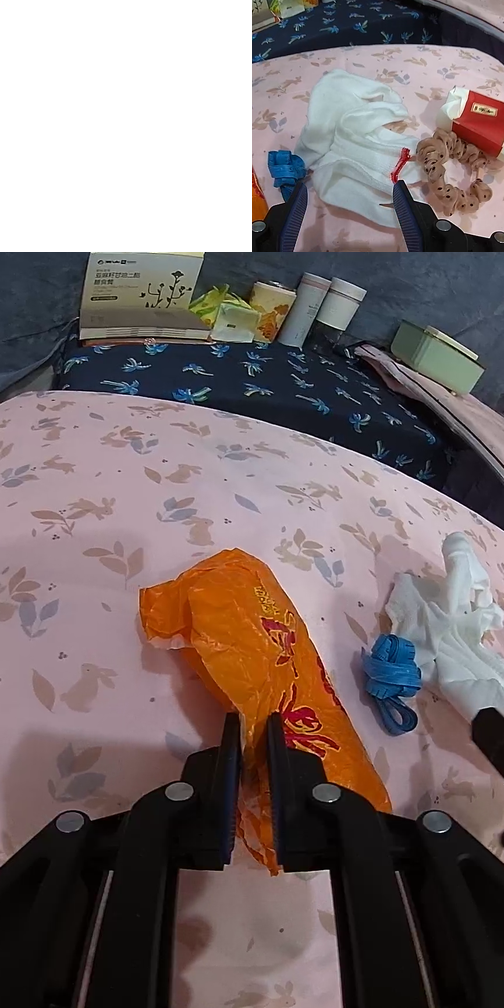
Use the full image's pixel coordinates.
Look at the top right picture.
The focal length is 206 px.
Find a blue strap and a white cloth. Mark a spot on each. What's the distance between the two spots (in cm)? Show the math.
Blue strap: at (284, 167), depth ~ 15.9 cm
White cloth: at (356, 139), depth ~ 16.6 cm
Difference in the image plane ~ 6.2 cm
Depth difference = 16.6 - 15.9 = 0.7 cm
Straight-line distance = sqrt(difference in the image plane**2 + depth difference**2) = sqrt(6.2**2 + 0.7**2) = 6.2 cm
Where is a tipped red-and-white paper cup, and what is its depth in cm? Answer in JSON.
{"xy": [484, 126], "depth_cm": 15.2}
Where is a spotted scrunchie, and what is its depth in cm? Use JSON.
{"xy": [451, 174], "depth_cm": 16.2}
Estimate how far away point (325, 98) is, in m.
0.173
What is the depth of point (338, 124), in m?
0.171
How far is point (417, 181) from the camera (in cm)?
16.3
